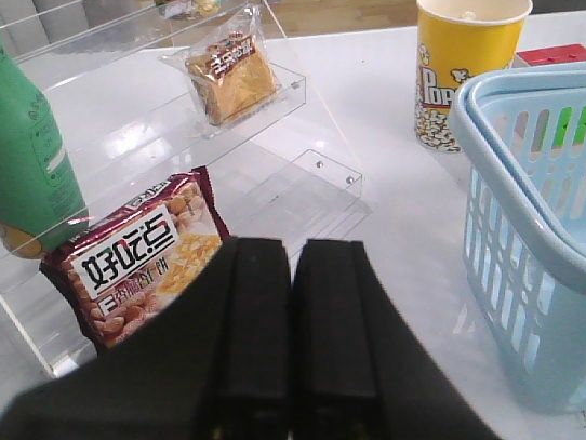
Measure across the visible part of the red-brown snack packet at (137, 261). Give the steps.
Real span ~ 13.2 cm
Edge pixels: (71, 306), (215, 210)
Span in the image = sqrt((215 - 71)**2 + (306 - 210)**2) = 173 px
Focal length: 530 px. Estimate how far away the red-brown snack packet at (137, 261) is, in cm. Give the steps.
Depth = focal length * real span / span in the image = 530 * 13.2 / 173 = 40.4 cm
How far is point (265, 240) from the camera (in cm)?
10.8
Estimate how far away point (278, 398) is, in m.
0.07
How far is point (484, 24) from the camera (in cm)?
53.7
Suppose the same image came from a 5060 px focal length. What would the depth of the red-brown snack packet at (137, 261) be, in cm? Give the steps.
Depth = focal length * real span / span in the image = 5060 * 13.2 / 173 = 386.1 cm
